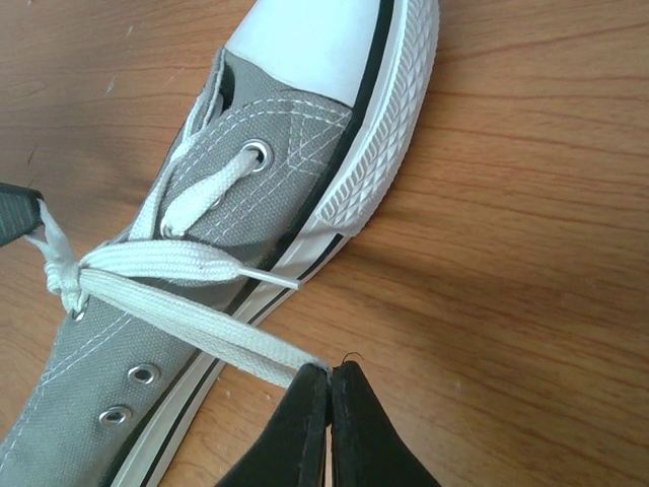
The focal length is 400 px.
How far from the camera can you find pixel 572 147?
11.1 cm

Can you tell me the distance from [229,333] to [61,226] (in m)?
0.207

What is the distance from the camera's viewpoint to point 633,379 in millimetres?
94

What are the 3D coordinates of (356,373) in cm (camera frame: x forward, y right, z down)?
(8.1, 0.6, 2.7)

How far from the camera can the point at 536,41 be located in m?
0.123

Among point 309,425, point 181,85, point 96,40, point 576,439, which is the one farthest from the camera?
point 96,40

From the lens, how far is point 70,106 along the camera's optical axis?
0.912ft

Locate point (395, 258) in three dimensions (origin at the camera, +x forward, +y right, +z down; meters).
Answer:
(0.131, 0.023, 0.005)

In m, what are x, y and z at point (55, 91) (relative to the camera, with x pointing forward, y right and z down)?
(0.297, -0.205, -0.114)

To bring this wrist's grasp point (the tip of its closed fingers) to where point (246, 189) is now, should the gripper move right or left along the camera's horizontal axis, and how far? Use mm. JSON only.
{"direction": "left", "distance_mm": 22}

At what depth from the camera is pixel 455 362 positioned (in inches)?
4.53

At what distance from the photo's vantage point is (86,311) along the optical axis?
120mm

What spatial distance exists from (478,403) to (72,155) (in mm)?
278

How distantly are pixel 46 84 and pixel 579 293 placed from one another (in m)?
0.377

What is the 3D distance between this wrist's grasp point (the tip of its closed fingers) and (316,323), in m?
0.046

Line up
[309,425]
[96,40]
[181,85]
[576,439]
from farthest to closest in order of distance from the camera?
1. [96,40]
2. [181,85]
3. [576,439]
4. [309,425]

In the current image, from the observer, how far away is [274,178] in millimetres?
108

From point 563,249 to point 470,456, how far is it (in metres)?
0.062

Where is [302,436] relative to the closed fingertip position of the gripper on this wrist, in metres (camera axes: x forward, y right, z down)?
(-0.035, -0.004, -0.004)

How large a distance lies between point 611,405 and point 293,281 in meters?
0.085

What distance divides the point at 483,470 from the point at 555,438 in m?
0.020

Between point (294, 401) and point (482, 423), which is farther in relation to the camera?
point (482, 423)

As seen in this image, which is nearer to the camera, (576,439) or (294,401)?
(294,401)

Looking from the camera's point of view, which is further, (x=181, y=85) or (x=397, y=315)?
(x=181, y=85)

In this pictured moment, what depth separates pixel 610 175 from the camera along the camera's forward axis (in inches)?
4.14

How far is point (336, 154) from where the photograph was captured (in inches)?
4.34

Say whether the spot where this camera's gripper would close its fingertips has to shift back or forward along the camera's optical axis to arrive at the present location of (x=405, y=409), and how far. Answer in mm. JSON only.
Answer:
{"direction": "forward", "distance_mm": 24}
